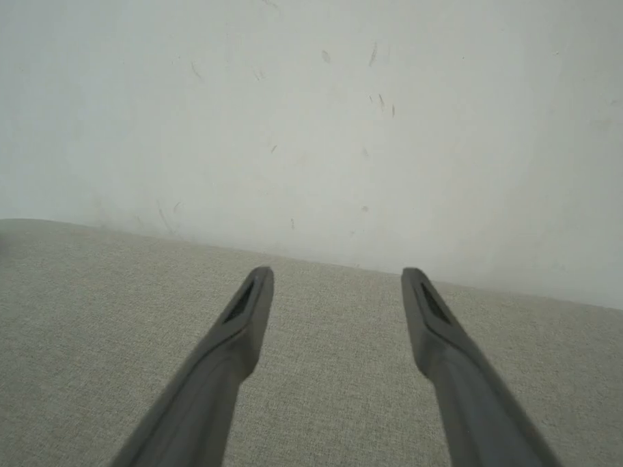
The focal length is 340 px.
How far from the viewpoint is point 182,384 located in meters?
0.071

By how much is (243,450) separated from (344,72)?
430mm

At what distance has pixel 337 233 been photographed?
0.576 meters

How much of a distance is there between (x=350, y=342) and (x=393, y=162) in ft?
0.917

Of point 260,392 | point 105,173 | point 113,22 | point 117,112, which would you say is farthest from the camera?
point 105,173

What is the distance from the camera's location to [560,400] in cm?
26.3

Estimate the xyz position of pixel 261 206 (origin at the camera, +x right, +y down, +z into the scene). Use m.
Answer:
(-0.086, -0.046, 0.593)

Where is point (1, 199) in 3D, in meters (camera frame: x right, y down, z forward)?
(-0.699, -0.076, 0.788)

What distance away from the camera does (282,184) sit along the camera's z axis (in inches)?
22.00

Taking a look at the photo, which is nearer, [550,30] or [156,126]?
[550,30]

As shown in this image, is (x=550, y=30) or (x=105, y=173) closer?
(x=550, y=30)

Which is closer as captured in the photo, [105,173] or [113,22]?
[113,22]

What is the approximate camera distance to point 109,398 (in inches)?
10.27

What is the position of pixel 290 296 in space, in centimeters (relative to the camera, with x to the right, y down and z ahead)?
(-2.4, 7.2, 38.5)

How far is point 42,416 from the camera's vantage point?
0.248 m

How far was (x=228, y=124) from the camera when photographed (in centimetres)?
53.2

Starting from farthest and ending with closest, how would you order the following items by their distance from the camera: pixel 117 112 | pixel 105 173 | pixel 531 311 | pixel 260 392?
1. pixel 105 173
2. pixel 117 112
3. pixel 531 311
4. pixel 260 392

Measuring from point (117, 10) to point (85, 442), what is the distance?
1.799ft

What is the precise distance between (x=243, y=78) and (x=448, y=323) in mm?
496

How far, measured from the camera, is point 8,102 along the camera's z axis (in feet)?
2.105

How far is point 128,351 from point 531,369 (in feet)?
1.182

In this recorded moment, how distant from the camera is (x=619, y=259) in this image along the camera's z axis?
457mm

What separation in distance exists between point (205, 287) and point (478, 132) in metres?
0.397
